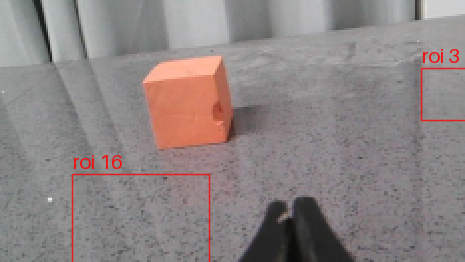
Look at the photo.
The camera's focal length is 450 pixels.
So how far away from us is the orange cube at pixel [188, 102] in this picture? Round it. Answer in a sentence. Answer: Seen from the camera, the orange cube at pixel [188, 102] lies at a depth of 38cm.
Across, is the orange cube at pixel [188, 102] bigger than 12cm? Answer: no
